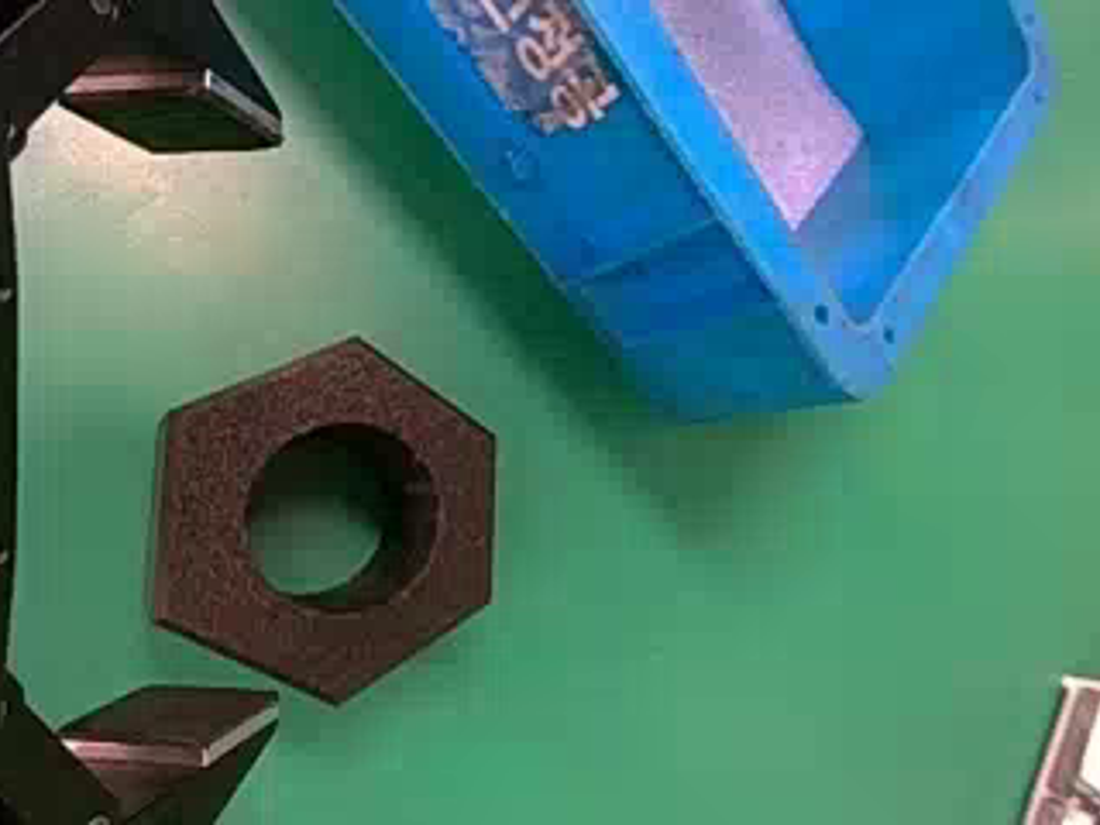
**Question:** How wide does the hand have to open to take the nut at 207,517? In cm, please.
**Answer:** Maybe 8.4 centimetres.

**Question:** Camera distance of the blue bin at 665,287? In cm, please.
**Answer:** About 25.5 centimetres.

